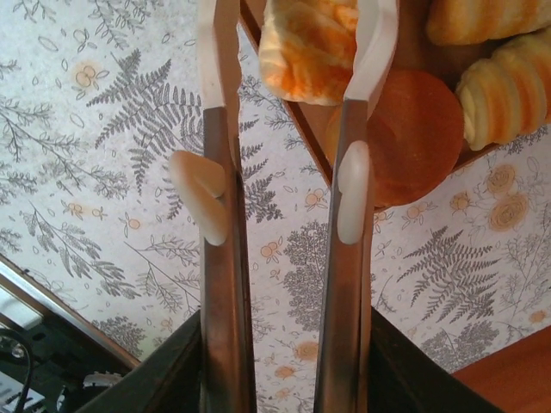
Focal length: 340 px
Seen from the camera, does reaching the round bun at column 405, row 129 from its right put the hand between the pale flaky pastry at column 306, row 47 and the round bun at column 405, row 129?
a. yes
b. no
b
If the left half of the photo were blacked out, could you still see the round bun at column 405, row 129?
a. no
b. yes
b
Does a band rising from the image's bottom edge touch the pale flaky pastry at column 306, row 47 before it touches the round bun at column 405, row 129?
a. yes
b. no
b
